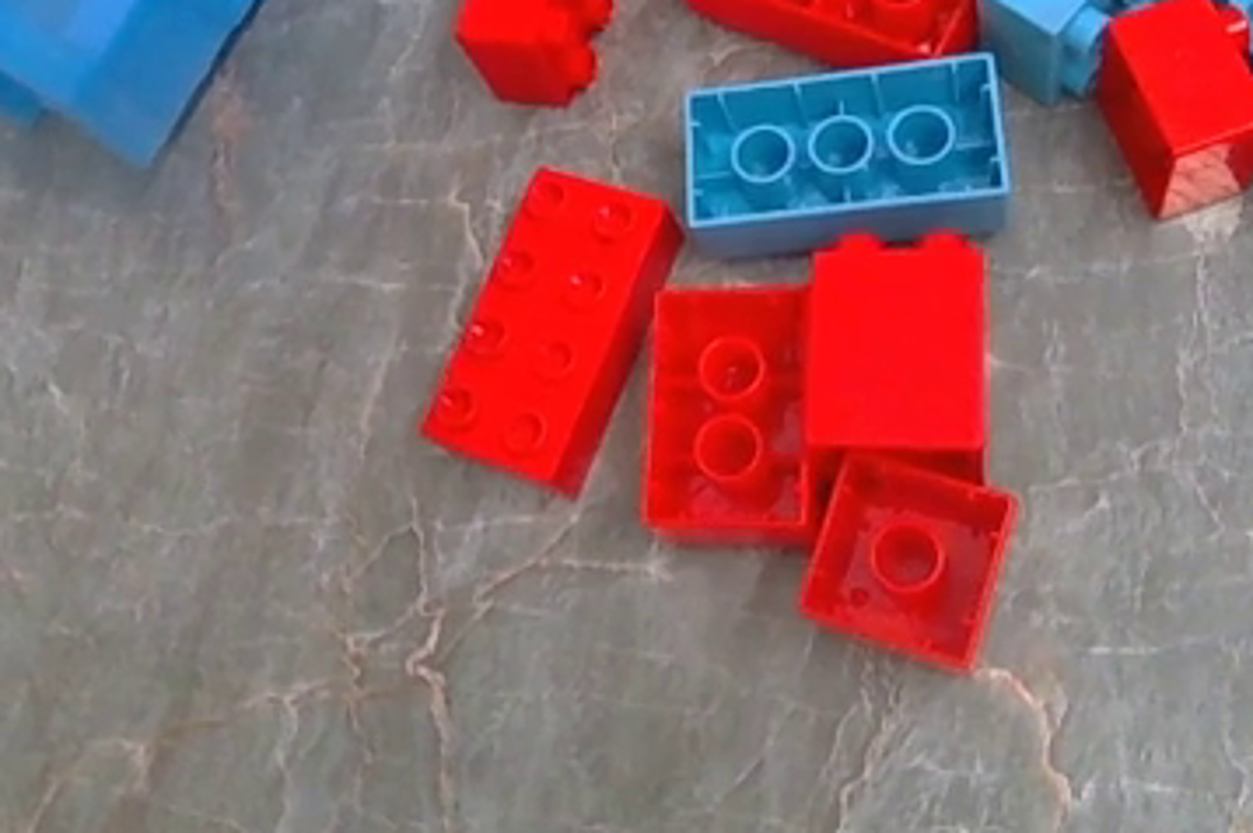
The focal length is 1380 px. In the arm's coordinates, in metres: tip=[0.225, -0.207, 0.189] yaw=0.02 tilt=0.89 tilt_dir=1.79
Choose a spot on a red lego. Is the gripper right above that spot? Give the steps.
Red lego: at (547, 351)
Spot straight below the gripper: (854, 828)
Offset right in the picture ≈ -0.053 m
Offset up in the picture ≈ 0.091 m
Picture right, in the arm's axes = (cos(yaw), sin(yaw)) = (cos(0.02), sin(0.02)) = (1.000, 0.020)
Picture up, in the arm's axes = (-sin(yaw), cos(yaw)) = (-0.020, 1.000)
Move = offset right × picture right + offset up × picture up = -0.053 × (1.000, 0.020) + 0.091 × (-0.020, 1.000) = (-0.055, 0.090) m
Target = tip + move = (0.225, -0.207) + (-0.055, 0.090) = (0.170, -0.117) m
Distance to move = √((-0.055)² + 0.090²) = 0.105 m
Lined up (within 0.02 m)? 0.105 ≥ 0.02, so no
